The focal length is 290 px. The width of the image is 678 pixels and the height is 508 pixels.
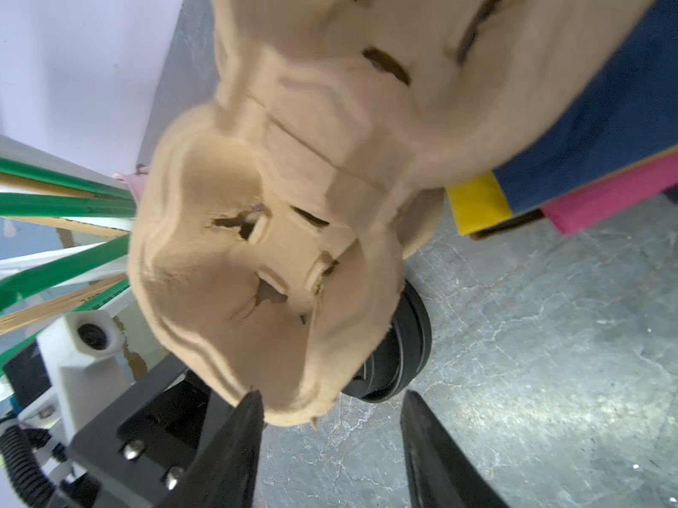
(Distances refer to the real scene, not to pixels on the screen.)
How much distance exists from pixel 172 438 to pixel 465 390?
16.6 cm

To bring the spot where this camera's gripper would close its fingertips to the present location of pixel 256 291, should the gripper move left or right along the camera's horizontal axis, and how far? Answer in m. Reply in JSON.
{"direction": "left", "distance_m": 0.041}

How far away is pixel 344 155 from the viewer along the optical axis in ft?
0.29

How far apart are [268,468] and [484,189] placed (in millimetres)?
449

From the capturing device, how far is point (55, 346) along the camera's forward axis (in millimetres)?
159

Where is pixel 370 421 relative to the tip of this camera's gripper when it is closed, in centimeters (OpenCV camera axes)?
(3.0, 8.5, 15.2)

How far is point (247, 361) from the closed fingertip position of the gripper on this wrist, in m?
0.05

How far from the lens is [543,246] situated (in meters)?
0.14

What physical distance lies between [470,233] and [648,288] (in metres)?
0.09

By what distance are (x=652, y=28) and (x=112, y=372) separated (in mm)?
278

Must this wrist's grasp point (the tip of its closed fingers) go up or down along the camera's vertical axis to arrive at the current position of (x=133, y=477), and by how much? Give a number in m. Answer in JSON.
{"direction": "down", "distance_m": 0.037}

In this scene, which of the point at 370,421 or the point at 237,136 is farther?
the point at 370,421

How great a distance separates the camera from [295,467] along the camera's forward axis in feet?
1.15

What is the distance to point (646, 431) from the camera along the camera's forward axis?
134 mm

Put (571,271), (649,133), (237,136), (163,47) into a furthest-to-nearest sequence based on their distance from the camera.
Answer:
(163,47) → (571,271) → (237,136) → (649,133)

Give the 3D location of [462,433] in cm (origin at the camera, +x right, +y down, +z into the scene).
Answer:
(8.1, 11.0, 19.4)

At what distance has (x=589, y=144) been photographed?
80mm

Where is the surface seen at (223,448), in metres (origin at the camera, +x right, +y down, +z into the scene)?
(-0.027, 0.043, 0.068)

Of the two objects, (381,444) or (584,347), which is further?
(381,444)

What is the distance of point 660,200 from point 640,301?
0.04 meters

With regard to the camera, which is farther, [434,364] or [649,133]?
[434,364]

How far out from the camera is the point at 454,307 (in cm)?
18.0

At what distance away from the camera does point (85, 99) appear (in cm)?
41.0

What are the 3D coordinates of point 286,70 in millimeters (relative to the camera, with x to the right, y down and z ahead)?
(-16, -54, 86)

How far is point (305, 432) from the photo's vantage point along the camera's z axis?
319mm

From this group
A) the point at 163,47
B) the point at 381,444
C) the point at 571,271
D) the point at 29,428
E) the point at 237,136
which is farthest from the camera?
the point at 163,47

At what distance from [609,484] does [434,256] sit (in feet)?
0.43
